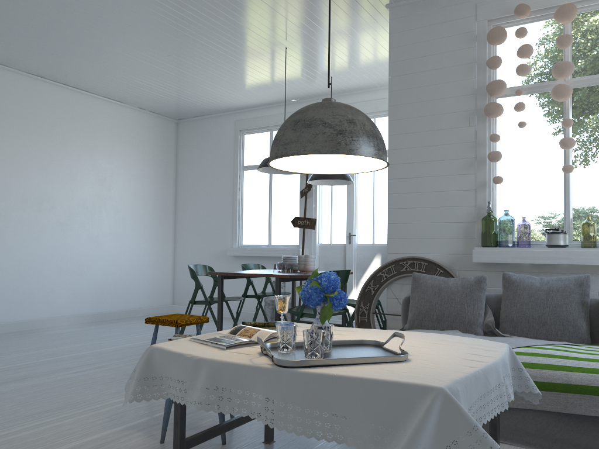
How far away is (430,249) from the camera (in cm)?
495

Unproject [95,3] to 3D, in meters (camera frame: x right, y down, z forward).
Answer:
(-2.09, -2.36, 5.31)

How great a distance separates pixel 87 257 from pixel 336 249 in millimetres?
3958

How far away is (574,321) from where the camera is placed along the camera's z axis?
3776 mm

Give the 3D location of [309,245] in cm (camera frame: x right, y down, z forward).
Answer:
(16, 18, 834)

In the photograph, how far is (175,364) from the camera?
227cm

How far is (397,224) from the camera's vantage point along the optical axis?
513cm

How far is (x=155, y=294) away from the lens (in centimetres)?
949

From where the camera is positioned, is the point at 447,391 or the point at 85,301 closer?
the point at 447,391

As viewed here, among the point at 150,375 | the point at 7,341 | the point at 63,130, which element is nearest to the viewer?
the point at 150,375

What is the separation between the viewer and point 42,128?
763 cm

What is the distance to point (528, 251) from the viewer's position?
14.3ft

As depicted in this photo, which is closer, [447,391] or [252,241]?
[447,391]

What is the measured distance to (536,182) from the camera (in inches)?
179

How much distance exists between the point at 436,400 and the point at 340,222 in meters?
6.47

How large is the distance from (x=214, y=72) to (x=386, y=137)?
2.69m

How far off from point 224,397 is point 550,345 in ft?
8.04

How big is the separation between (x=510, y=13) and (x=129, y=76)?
5211 millimetres

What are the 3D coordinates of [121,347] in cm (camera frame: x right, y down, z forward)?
(-211, 135, 616)

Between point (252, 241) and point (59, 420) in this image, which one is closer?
point (59, 420)

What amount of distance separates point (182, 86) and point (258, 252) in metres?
2.90

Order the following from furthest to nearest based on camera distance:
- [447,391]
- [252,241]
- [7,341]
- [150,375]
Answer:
[252,241] → [7,341] → [150,375] → [447,391]

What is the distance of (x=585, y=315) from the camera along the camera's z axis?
3.79 m
